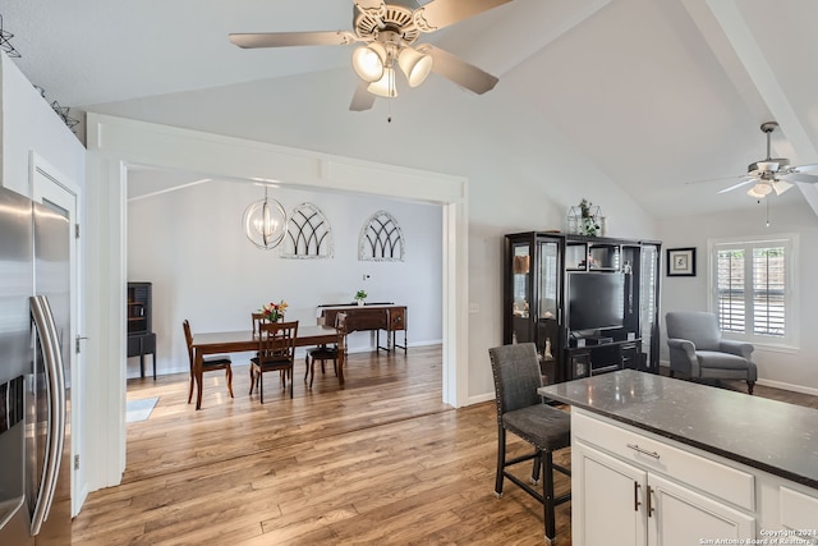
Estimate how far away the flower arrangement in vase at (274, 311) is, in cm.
467.6
